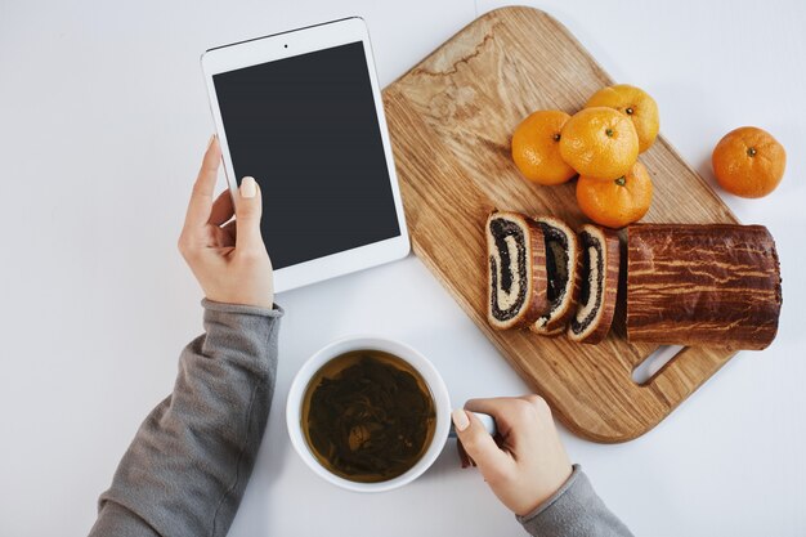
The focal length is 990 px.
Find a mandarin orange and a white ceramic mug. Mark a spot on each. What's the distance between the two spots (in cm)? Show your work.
Mandarin orange: at (599, 143), depth ~ 76.6 cm
White ceramic mug: at (402, 354), depth ~ 73.1 cm
Difference across the image ~ 22.2 cm
Depth difference = 76.6 - 73.1 = 3.5 cm
Total distance = sqrt(difference across the image**2 + depth difference**2) = sqrt(22.2**2 + 3.5**2) = 22.5 cm
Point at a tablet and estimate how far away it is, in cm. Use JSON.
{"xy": [309, 147], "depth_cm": 80.1}
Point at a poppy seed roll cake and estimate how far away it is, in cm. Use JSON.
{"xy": [559, 276], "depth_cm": 82.3}
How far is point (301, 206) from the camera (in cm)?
80.3
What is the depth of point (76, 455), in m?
0.821
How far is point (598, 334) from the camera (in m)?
0.803
